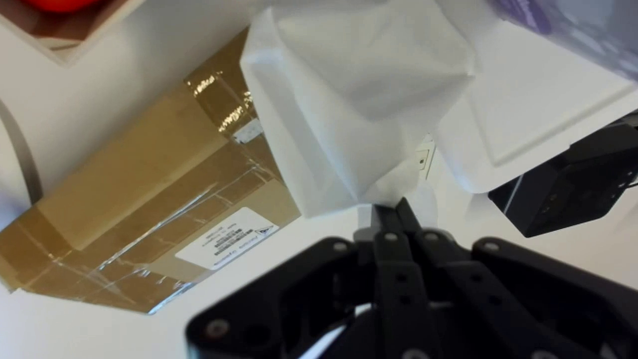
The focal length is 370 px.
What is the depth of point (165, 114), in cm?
23.5
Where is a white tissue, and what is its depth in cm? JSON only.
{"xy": [357, 65], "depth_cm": 15.2}
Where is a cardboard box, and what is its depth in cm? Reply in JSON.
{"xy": [96, 247], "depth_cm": 26.2}
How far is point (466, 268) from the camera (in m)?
0.102
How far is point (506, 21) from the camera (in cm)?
17.7
